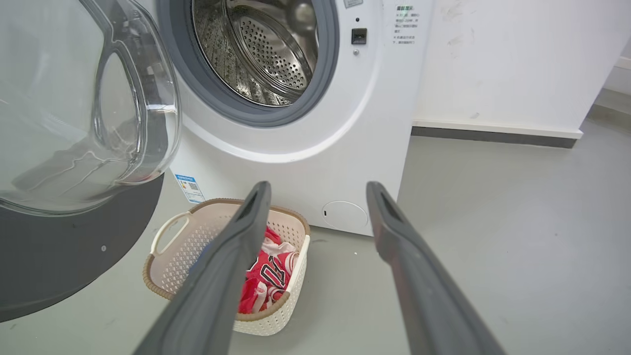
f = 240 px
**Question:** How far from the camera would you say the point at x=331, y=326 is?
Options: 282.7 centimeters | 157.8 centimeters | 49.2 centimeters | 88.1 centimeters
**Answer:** 49.2 centimeters

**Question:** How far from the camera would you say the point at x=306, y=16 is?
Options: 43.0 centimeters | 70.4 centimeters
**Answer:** 70.4 centimeters

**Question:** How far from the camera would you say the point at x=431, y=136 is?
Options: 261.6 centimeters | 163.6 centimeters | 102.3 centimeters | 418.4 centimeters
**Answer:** 102.3 centimeters

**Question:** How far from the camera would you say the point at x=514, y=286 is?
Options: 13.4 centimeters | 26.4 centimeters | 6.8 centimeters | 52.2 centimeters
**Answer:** 52.2 centimeters

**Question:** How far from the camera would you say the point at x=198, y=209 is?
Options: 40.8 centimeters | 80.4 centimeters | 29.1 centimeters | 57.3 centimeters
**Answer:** 57.3 centimeters

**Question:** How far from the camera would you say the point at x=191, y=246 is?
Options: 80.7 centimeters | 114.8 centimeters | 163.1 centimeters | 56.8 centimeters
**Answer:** 56.8 centimeters

